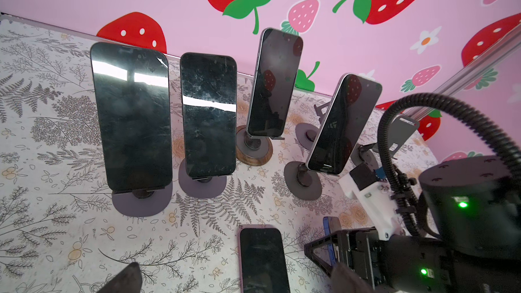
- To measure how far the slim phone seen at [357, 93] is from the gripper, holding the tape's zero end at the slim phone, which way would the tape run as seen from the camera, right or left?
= left
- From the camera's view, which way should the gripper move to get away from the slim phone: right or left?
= left
